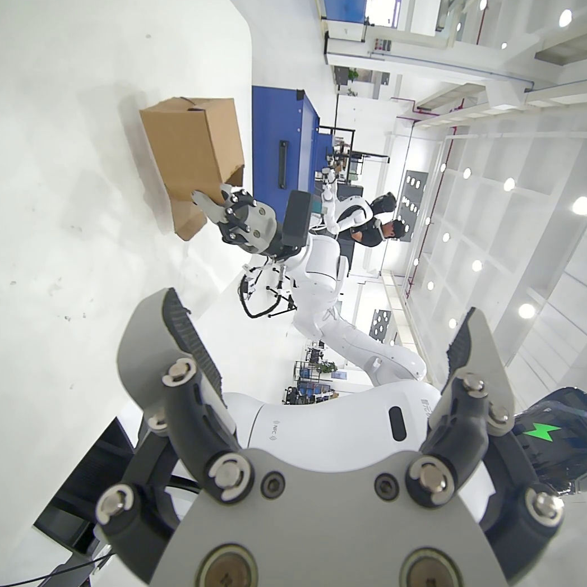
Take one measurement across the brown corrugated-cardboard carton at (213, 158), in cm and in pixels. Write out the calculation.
Real size ≈ 11.2 cm
Opposite edges: (161, 174), (242, 150)
Size in the image = √((242 - 161)² + (174 - 150)²) = 84 px
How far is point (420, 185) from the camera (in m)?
7.26
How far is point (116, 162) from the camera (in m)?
0.30
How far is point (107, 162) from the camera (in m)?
0.28
